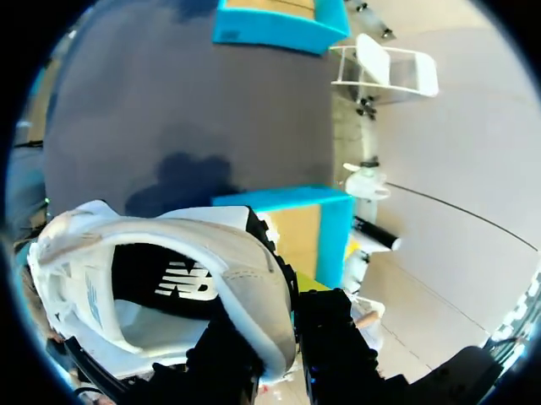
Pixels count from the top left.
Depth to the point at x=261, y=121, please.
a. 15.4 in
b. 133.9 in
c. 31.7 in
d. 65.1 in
a. 15.4 in
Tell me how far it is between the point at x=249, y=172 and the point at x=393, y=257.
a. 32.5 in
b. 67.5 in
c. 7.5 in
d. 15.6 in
b. 67.5 in
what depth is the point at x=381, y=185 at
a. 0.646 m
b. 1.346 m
b. 1.346 m
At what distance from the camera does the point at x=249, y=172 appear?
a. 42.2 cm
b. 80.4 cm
a. 42.2 cm
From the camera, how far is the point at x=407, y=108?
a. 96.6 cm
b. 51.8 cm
a. 96.6 cm
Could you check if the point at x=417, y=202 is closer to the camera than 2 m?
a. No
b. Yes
b. Yes
